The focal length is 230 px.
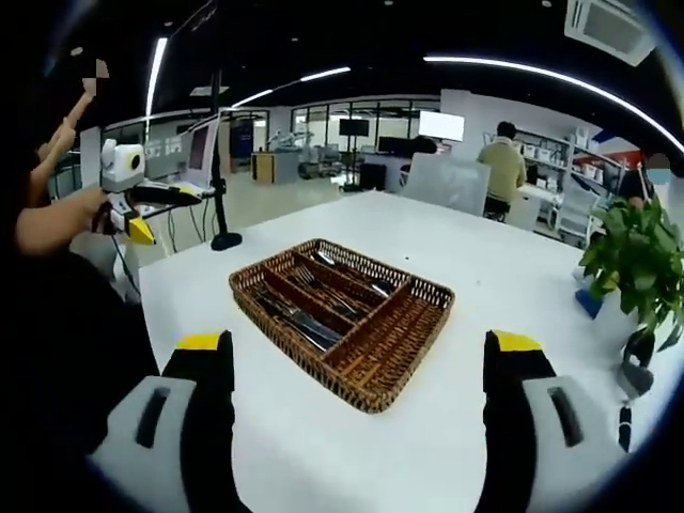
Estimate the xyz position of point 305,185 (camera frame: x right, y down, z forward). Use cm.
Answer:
(-114.3, -123.0, 509.9)

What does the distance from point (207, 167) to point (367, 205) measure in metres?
0.683

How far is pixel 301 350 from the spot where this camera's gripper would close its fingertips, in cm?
17.8

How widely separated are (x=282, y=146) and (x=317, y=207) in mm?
5537

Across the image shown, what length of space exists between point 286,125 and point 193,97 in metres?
2.928

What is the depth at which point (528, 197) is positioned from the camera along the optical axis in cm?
207.2

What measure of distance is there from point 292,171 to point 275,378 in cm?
559.0

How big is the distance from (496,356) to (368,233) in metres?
0.661

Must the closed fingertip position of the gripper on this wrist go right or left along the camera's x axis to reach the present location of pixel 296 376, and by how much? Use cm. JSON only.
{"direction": "left", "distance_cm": 9.2}

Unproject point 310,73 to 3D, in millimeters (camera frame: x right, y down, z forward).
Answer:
(-980, -3694, 4024)

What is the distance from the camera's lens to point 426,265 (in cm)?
55.9

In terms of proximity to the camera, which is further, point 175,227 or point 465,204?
point 175,227

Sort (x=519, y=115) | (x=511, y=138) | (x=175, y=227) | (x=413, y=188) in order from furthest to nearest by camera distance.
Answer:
(x=519, y=115) → (x=175, y=227) → (x=511, y=138) → (x=413, y=188)

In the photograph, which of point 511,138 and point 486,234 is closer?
point 486,234

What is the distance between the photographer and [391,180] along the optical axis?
454.6 cm

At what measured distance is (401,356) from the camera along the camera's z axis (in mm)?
299

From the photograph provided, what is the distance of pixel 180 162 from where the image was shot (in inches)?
177.04

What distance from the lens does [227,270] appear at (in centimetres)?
48.7

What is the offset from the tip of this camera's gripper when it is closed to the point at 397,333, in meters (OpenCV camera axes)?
(0.058, 0.101, 0.214)

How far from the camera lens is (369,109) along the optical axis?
17.817 ft

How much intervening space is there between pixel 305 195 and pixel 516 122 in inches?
195.21

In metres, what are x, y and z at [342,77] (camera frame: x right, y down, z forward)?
(-0.295, -4.040, 4.656)

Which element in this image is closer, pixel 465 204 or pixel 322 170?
pixel 465 204

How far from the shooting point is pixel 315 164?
18.730 ft

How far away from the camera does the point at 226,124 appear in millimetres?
5080

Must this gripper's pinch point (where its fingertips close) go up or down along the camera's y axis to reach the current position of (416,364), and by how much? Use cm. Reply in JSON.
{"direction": "down", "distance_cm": 11.5}

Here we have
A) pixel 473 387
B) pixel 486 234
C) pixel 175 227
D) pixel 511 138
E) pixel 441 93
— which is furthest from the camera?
pixel 441 93
